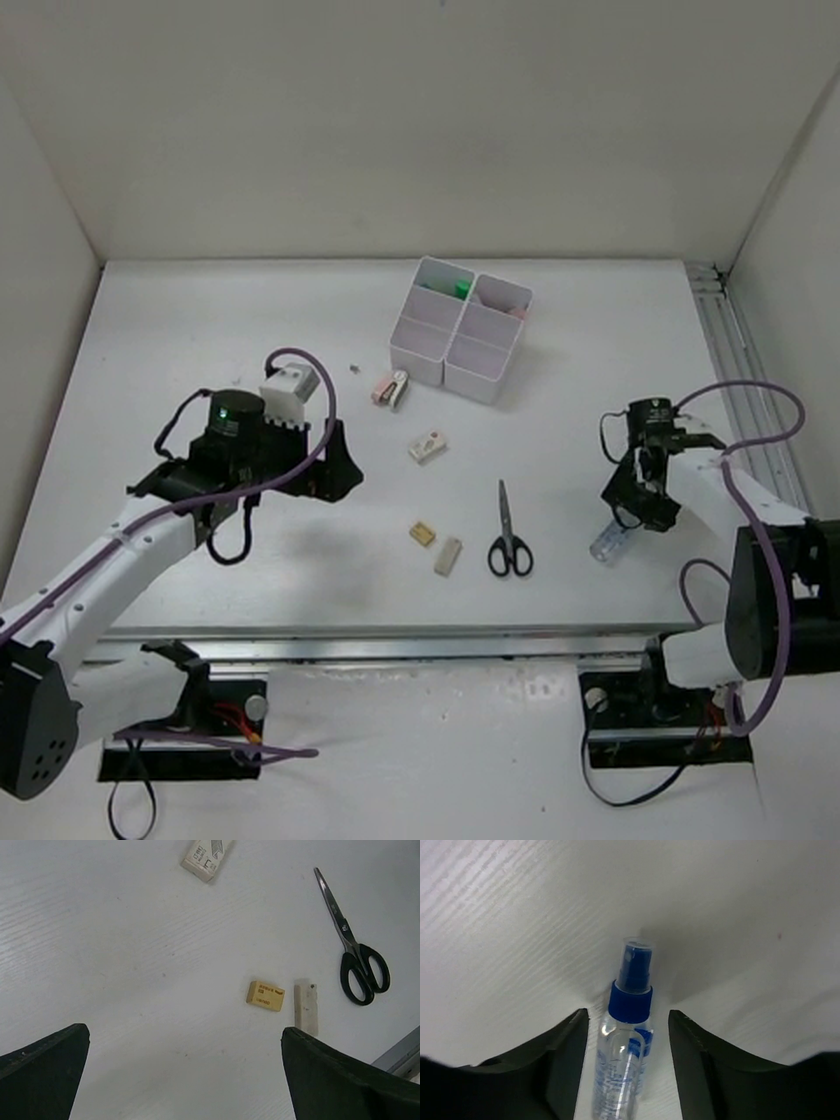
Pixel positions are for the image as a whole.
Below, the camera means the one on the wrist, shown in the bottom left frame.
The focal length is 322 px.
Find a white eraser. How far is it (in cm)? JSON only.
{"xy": [304, 1009], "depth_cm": 31.5}
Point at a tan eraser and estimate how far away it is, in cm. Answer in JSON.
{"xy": [265, 995], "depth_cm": 29.9}
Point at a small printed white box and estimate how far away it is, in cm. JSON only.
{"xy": [210, 847], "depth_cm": 27.8}
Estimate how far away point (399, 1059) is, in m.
0.38
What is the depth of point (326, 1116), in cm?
10.0
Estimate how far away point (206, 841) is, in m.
0.28
